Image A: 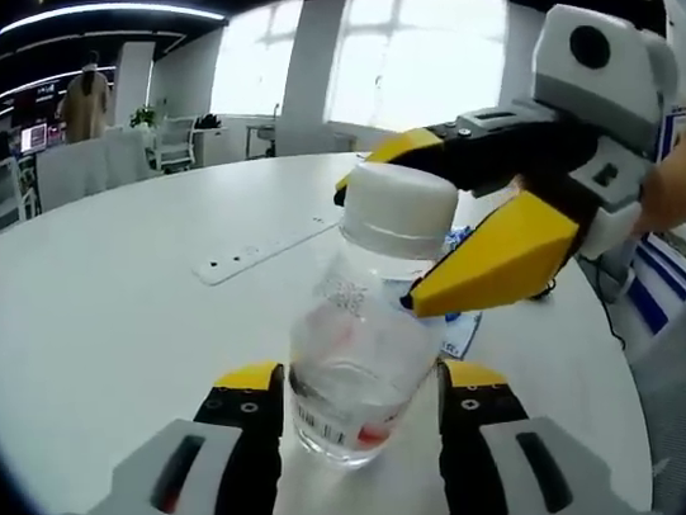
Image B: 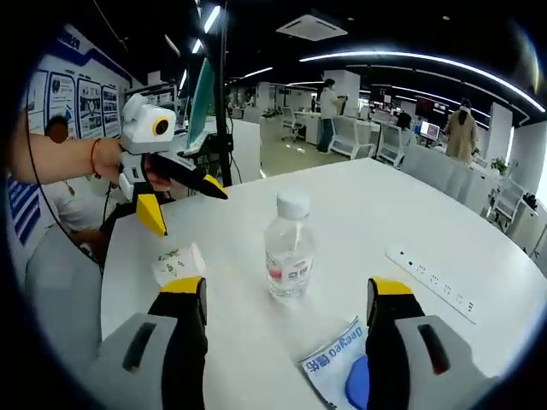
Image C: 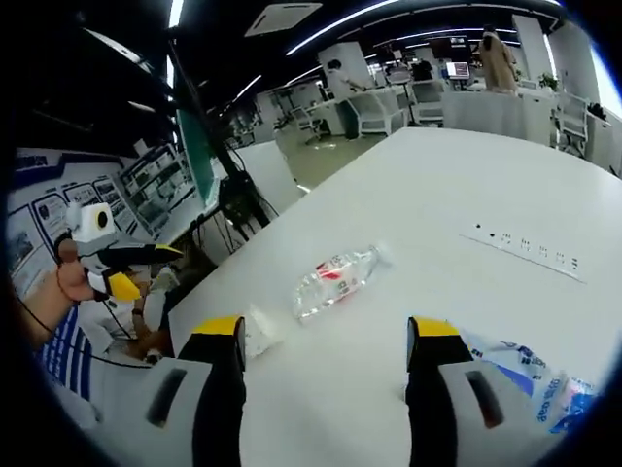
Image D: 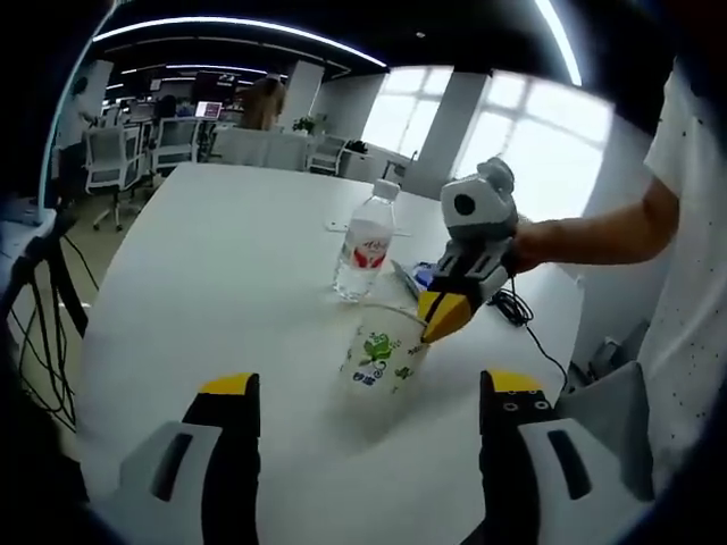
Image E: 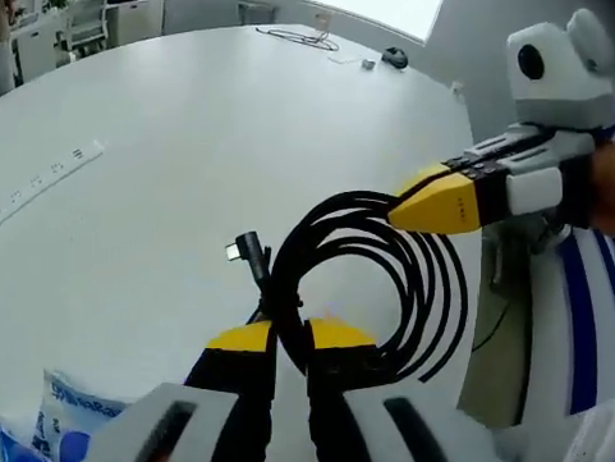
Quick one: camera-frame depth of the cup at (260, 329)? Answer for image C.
Approx. 243 millimetres
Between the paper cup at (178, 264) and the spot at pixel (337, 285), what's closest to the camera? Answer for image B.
The paper cup at (178, 264)
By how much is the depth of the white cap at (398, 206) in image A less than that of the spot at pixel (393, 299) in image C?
208 millimetres
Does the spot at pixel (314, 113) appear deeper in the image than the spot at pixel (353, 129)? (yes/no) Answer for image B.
Yes
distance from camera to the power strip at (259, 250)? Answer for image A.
Approx. 370 millimetres
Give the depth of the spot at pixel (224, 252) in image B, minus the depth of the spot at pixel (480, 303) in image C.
121 millimetres
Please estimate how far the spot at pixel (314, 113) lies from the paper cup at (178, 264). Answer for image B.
Approx. 4567 millimetres
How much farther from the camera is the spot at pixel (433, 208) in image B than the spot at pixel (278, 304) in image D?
187 millimetres
